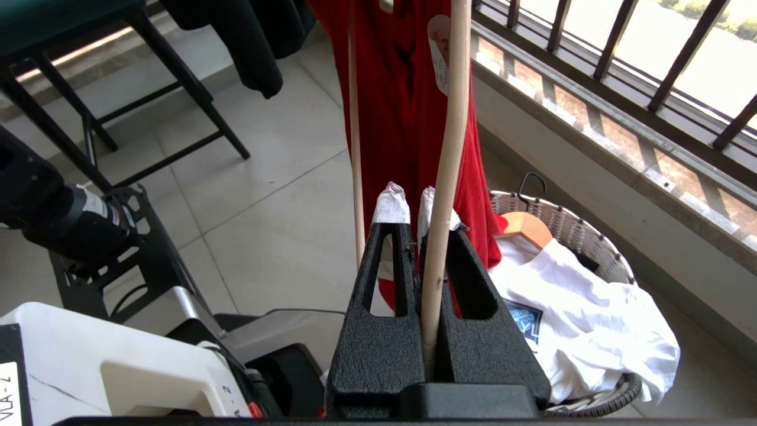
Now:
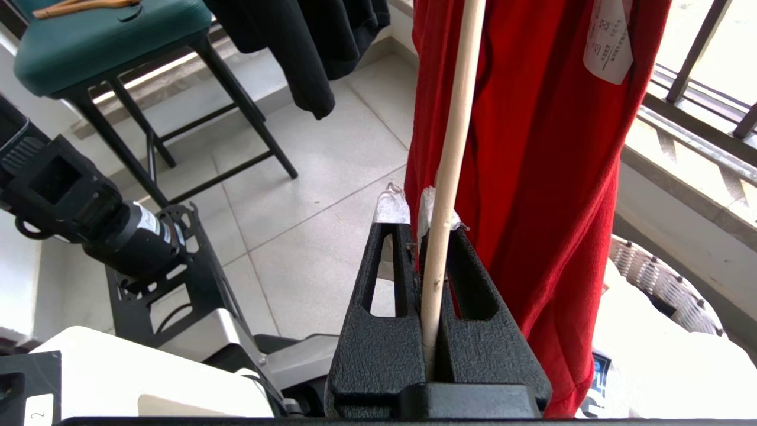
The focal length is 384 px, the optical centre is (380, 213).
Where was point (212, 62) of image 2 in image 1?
[151, 38]
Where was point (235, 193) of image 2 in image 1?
[184, 175]
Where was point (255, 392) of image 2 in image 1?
[217, 361]
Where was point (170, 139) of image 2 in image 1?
[109, 121]
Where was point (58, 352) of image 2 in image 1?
[16, 325]
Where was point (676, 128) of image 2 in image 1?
[602, 102]
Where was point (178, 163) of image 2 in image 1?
[120, 146]
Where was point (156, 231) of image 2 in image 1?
[103, 213]
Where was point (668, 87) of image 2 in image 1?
[595, 65]
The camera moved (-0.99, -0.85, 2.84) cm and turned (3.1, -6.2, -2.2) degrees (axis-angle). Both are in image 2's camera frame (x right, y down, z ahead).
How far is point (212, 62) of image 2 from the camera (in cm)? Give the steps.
Same point in image 1: (151, 38)
Lens distortion: small
Corrected for the turn = (151, 38) rotated by (-3.1, 6.2, 2.2) degrees = (214, 64)
Shift in x = 214 − 212 = 2 px, too small to triangulate
Depth by eye ≈ 98.4 cm
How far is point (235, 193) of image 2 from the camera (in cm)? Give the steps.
Same point in image 1: (184, 175)
Lens distortion: small
Corrected for the turn = (184, 175) rotated by (-3.1, 6.2, 2.2) degrees = (236, 191)
Shift in y = 191 − 193 = -2 px, too small to triangulate
Depth by eye ≈ 135.8 cm
